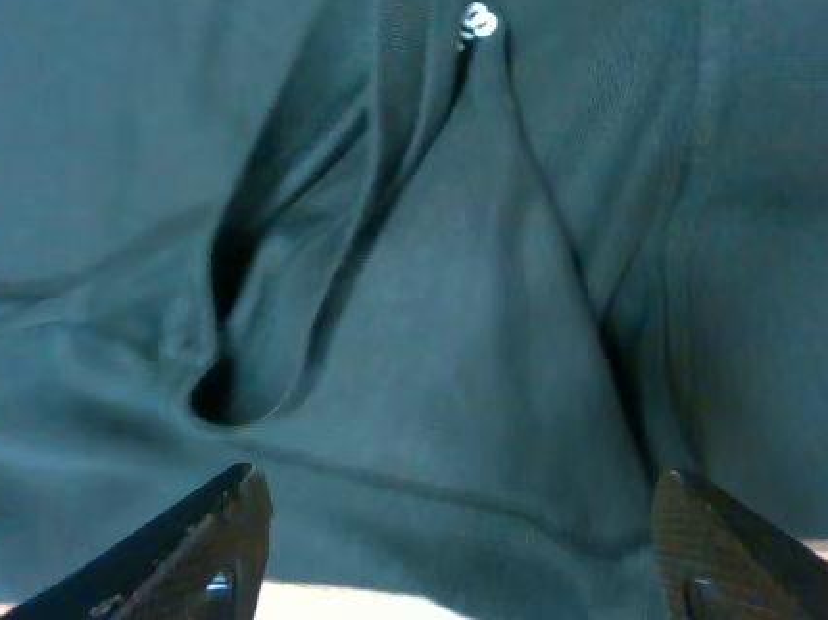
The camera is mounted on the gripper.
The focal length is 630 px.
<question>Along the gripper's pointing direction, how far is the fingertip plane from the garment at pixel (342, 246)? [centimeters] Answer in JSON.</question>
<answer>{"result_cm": 9.3}</answer>
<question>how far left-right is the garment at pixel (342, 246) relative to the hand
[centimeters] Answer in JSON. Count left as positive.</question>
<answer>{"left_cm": 3.4}</answer>
